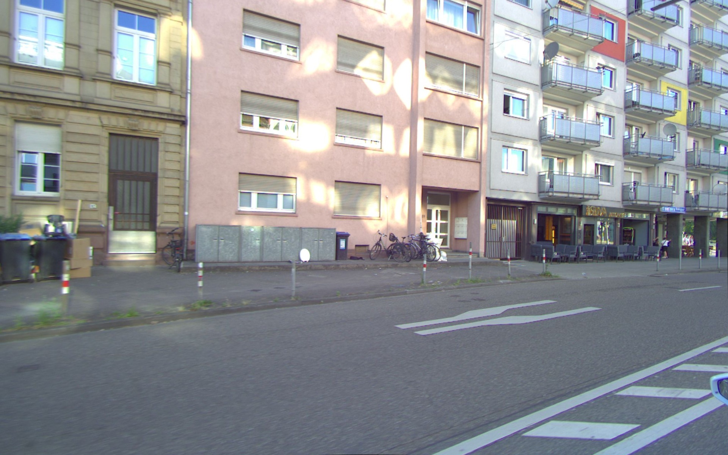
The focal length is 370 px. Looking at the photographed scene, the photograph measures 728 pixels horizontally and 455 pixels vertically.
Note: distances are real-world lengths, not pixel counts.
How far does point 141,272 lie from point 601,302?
38.5 ft

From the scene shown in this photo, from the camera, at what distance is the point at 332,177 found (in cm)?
1533

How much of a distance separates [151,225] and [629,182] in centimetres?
2799

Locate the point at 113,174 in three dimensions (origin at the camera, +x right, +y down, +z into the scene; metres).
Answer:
(-8.15, -1.71, 12.01)

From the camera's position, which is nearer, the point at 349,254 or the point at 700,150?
the point at 349,254

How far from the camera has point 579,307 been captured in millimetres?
7959

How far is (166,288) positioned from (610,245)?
2302 centimetres

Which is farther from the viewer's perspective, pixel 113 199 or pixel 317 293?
pixel 113 199

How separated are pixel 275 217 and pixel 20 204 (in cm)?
739

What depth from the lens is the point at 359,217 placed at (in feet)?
51.8

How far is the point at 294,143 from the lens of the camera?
47.7ft

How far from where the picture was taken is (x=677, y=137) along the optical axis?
26.5 metres

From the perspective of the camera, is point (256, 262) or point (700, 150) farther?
point (700, 150)

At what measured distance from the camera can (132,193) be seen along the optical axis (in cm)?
1225

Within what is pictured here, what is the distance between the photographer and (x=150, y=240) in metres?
12.5

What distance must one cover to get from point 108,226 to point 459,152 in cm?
1439

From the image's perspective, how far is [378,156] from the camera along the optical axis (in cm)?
1612

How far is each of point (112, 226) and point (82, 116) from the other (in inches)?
131

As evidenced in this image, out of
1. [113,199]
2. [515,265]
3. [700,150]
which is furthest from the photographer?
[700,150]

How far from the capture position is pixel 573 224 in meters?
22.2

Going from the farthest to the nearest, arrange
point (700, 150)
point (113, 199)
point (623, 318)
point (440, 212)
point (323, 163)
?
1. point (700, 150)
2. point (440, 212)
3. point (323, 163)
4. point (113, 199)
5. point (623, 318)

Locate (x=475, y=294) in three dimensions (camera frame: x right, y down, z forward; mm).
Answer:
(2707, 1554, 9331)

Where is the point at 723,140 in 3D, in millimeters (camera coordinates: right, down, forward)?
(28256, -6800, 29548)
